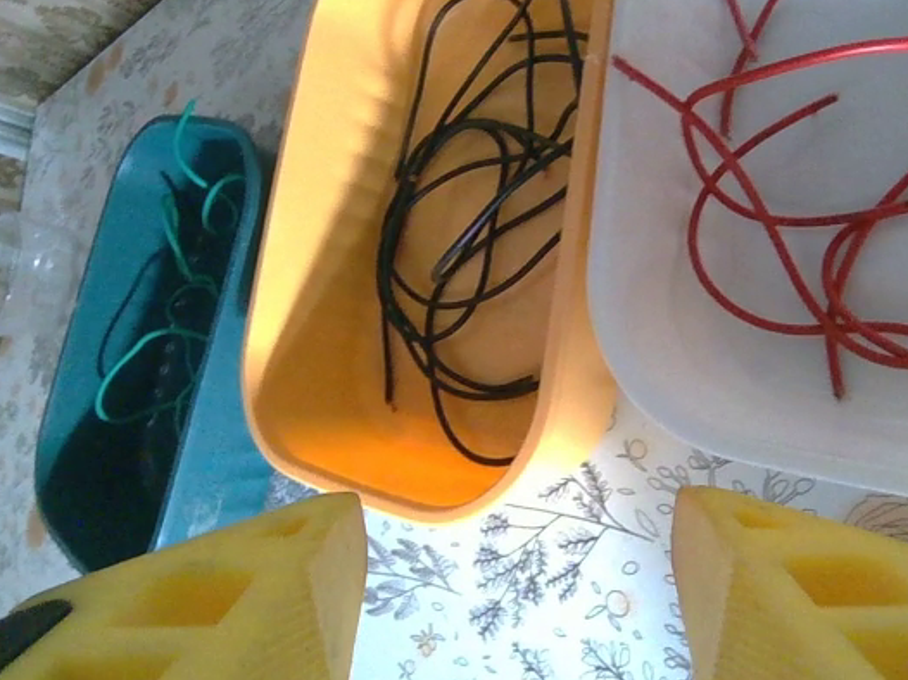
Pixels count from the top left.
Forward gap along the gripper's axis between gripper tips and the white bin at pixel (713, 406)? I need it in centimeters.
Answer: 8.7 centimeters
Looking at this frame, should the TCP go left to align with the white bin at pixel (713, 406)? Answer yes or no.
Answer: No
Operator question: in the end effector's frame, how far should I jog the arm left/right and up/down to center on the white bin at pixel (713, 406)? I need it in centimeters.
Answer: Right by 5.7 centimeters; down by 4.5 centimeters
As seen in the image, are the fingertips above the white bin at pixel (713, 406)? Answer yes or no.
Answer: No
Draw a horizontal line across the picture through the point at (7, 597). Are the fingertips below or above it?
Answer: Above
